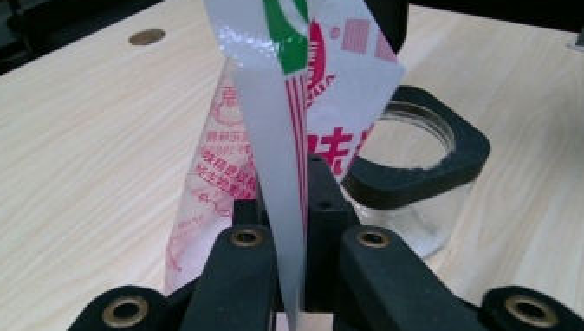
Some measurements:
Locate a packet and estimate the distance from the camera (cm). x=286, y=104, 6.4 cm
